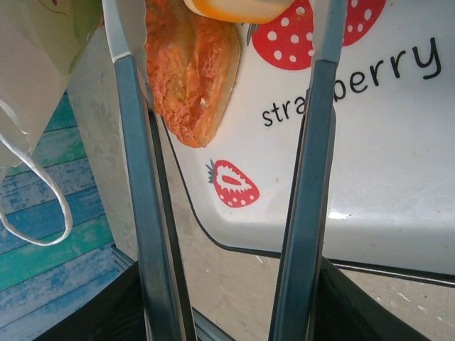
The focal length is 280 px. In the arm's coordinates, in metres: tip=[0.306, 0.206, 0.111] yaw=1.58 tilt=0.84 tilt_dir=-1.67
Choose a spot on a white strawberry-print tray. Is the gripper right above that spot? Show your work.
White strawberry-print tray: pixel (399, 177)
Where the gripper would land: (231, 263)
Gap right in the picture ≈ 0.016 m
Gap up in the picture ≈ 0.005 m
Picture right, in the arm's axes = (cos(yaw), sin(yaw)) = (cos(1.58), sin(1.58)) = (-0.009, 1.000)
Picture up, in the arm's axes = (-sin(yaw), cos(yaw)) = (-1.000, -0.009)
Move = gap right × picture right + gap up × picture up = 0.016 × (-0.009, 1.000) + 0.005 × (-1.000, -0.009) = (-0.005, 0.016) m
New position = tip + move = (0.306, 0.206) + (-0.005, 0.016) = (0.301, 0.222) m
Distance to move = √((-0.005)² + 0.016²) = 0.017 m
Lined up (within 0.02 m)? 0.017 < 0.02, so yes
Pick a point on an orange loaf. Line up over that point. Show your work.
Orange loaf: pixel (190, 74)
Where the gripper would land: (231, 263)
Gap right in the picture ≈ -0.129 m
Gap up in the picture ≈ 0.051 m
Picture right, in the arm's axes = (cos(yaw), sin(yaw)) = (cos(1.58), sin(1.58)) = (-0.009, 1.000)
Picture up, in the arm's axes = (-sin(yaw), cos(yaw)) = (-1.000, -0.009)
Move = gap right × picture right + gap up × picture up = -0.129 × (-0.009, 1.000) + 0.051 × (-1.000, -0.009) = (-0.050, -0.129) m
New position = tip + move = (0.306, 0.206) + (-0.050, -0.129) = (0.256, 0.077) m
Distance to move = √((-0.050)² + (-0.129)²) = 0.138 m
Lined up already (within 0.02 m)? 0.138 ≥ 0.02, so no
